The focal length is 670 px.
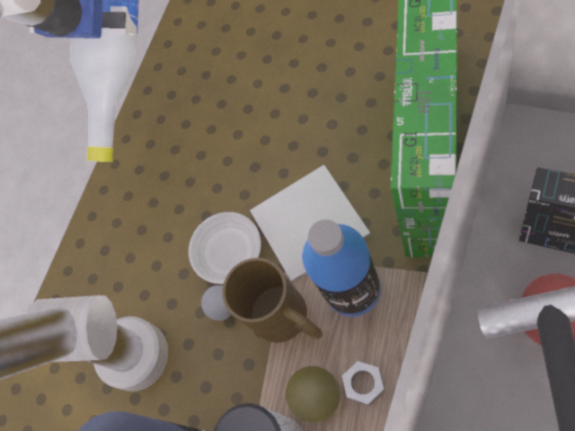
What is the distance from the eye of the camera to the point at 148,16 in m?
2.04

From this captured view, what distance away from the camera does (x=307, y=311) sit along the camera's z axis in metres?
0.75

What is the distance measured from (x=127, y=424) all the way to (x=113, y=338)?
0.17 metres

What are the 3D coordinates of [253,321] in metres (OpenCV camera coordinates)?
(-0.033, 0.104, 0.652)

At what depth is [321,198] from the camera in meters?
0.79

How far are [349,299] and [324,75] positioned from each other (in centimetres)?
32.6

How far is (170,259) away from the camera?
816 mm

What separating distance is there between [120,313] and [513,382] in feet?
1.47

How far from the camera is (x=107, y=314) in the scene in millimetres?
647

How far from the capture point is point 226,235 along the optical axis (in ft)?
2.64

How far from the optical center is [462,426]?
0.67m

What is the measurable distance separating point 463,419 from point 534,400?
7.1 cm

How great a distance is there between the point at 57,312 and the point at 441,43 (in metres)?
0.43

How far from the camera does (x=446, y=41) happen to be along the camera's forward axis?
0.62 m

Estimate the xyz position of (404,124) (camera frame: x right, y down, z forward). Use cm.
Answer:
(10.4, -8.1, 59.6)

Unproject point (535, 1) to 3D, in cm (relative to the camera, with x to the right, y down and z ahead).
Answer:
(22.6, -19.5, 61.8)

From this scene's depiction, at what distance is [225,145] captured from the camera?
858mm
